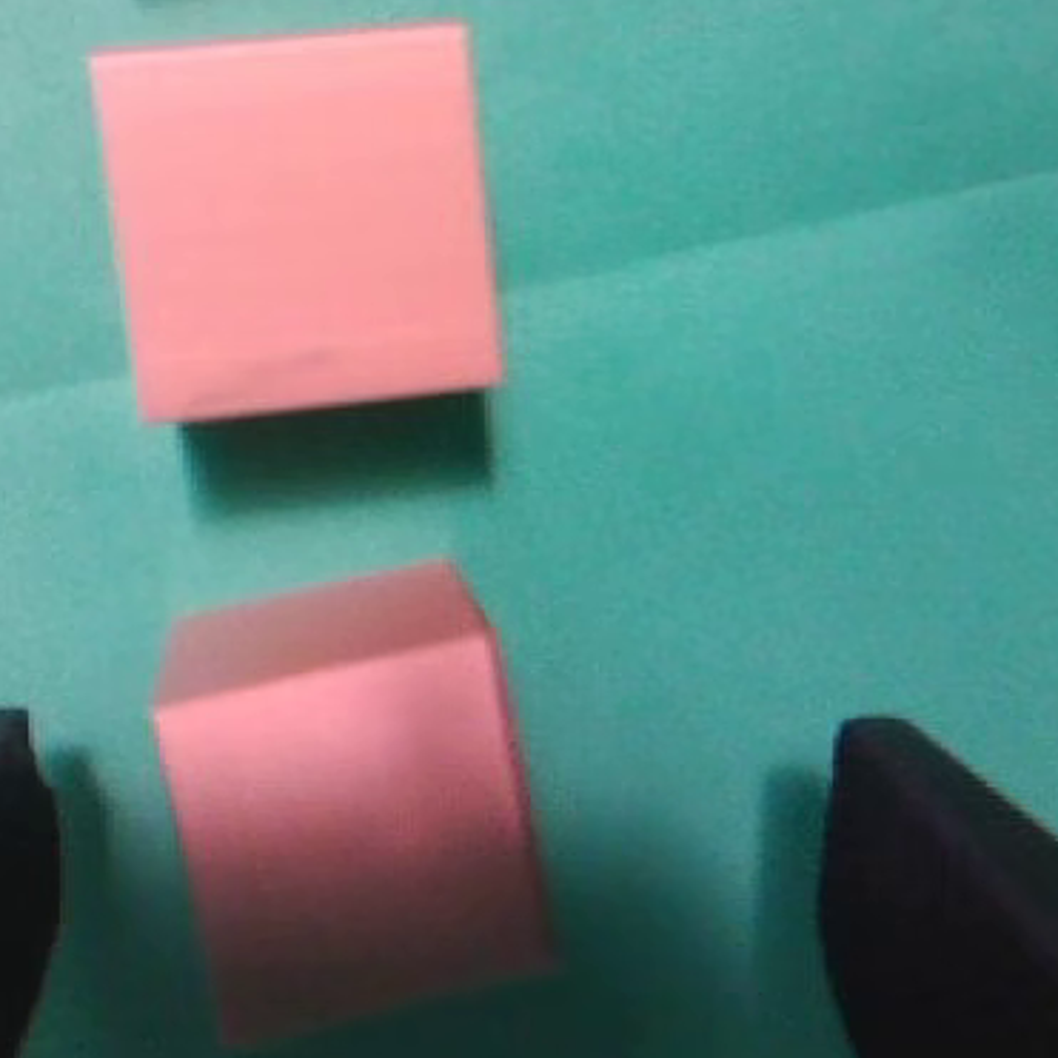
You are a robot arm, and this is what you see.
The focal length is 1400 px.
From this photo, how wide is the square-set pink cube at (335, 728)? ~1.1 in
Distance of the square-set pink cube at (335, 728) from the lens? ~4.6 in
